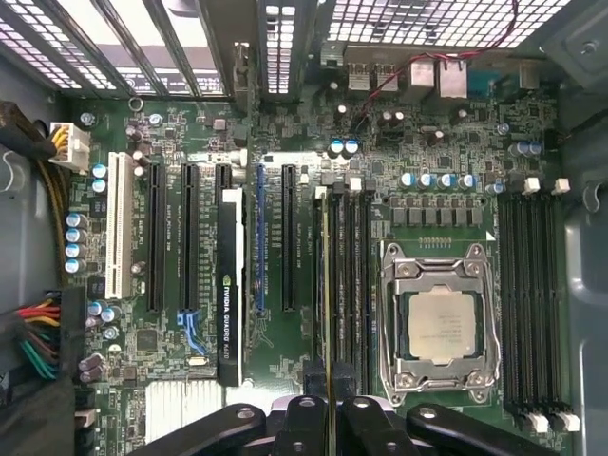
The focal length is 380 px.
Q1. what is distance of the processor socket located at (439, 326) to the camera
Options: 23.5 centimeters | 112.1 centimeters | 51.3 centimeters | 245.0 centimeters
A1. 23.5 centimeters

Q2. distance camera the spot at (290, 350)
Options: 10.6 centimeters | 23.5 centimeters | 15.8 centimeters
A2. 23.5 centimeters

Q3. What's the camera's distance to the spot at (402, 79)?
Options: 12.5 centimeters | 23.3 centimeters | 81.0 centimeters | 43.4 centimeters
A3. 23.3 centimeters

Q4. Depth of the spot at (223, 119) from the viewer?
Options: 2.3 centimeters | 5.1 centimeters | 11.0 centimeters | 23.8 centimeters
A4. 23.8 centimeters

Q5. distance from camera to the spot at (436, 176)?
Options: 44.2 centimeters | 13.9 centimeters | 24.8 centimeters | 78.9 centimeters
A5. 24.8 centimeters

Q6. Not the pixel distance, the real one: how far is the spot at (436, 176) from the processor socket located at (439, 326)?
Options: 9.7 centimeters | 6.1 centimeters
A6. 9.7 centimeters

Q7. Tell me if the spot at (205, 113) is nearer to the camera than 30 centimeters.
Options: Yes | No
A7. Yes

